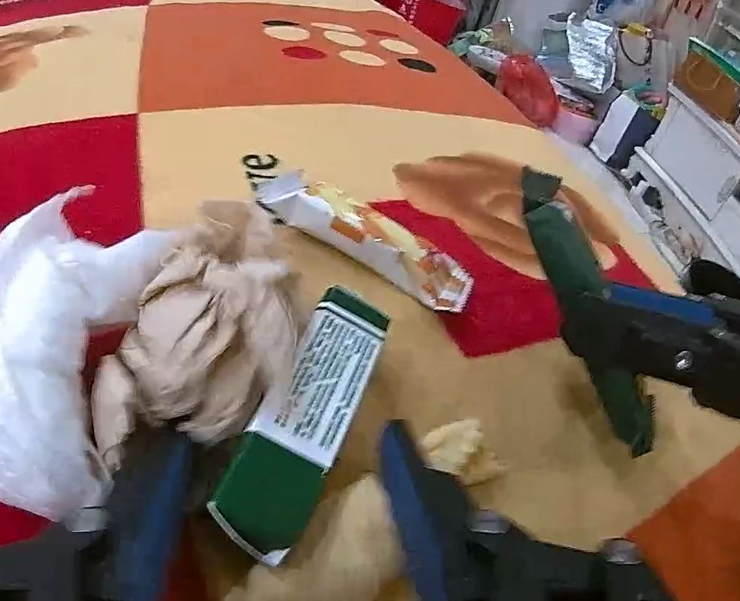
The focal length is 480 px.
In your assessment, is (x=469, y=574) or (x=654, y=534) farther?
(x=654, y=534)

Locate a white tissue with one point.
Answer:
(31, 355)

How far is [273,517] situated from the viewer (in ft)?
0.311

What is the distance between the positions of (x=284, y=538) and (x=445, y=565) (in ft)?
0.132

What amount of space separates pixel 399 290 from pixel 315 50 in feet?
0.844

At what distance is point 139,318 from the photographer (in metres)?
0.102

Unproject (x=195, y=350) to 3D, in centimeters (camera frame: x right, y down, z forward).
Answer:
(-3.8, 1.1, 9.8)

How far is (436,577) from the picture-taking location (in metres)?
0.070

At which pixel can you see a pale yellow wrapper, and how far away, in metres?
(323, 577), 0.095 metres

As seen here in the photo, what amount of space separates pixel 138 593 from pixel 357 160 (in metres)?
0.218

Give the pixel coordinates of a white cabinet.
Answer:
(715,177)

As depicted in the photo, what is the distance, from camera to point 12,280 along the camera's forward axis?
0.322 feet

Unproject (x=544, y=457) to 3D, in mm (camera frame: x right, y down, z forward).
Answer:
(62, 52, 150)

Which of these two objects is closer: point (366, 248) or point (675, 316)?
point (675, 316)

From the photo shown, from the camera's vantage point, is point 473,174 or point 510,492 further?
point 473,174

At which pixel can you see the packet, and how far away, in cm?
[570,254], 13.1 cm

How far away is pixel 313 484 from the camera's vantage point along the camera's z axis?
0.102 m

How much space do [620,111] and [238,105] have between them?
194.2 centimetres

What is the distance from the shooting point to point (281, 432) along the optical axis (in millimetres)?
106

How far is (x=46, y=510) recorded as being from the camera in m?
0.083

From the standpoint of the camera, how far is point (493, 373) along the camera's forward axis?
16.8 centimetres
